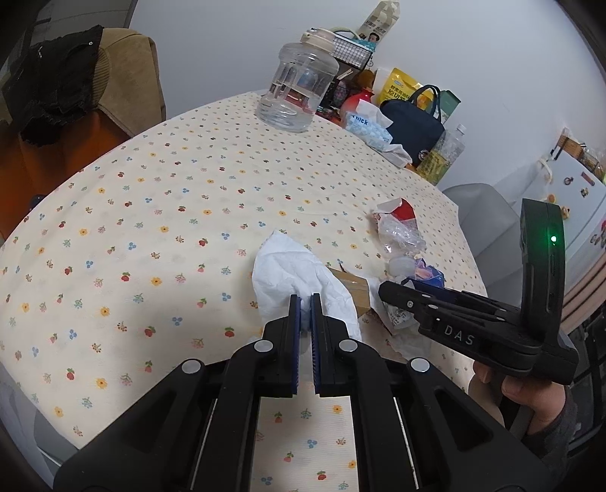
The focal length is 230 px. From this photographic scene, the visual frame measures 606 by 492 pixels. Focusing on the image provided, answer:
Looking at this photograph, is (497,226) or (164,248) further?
(497,226)

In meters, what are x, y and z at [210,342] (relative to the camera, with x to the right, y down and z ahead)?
(-0.061, 0.067, 0.136)

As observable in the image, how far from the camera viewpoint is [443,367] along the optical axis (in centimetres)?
19.6

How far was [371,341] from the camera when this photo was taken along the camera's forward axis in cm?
18.7

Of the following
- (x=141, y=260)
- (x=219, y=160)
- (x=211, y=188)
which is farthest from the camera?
(x=219, y=160)

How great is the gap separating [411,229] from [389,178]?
0.815 ft

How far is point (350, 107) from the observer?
0.58m

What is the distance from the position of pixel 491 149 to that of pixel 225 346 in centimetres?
135.8

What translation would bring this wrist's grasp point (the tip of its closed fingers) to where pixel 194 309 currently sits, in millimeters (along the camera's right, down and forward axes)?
(-75, 12, 16)

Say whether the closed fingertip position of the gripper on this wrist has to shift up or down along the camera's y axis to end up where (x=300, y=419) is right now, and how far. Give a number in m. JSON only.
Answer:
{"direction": "down", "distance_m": 0.084}

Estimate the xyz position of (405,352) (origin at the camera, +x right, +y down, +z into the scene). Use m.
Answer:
(0.098, 0.105, 0.188)

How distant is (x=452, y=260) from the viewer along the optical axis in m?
0.37

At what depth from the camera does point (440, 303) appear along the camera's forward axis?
0.441 ft

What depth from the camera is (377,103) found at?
75.0 cm

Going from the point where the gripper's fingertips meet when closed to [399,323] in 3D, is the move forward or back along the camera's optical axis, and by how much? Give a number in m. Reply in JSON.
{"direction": "forward", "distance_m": 0.057}

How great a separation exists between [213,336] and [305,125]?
0.43 metres

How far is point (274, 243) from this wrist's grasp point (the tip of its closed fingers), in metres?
0.04

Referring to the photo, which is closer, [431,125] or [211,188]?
[211,188]

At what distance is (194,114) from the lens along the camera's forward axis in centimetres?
32.8

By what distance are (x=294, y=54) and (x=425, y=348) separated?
481 mm

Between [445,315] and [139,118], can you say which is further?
[139,118]

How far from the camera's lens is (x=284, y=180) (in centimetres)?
29.6

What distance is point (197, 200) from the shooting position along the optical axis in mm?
213

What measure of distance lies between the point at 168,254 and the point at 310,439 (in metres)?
0.17

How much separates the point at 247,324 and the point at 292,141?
0.34 m

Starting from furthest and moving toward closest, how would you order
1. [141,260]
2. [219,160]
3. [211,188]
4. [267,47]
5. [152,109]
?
1. [267,47]
2. [152,109]
3. [219,160]
4. [211,188]
5. [141,260]

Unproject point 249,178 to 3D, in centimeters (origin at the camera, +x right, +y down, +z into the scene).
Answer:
(-6.4, -7.8, 27.0)
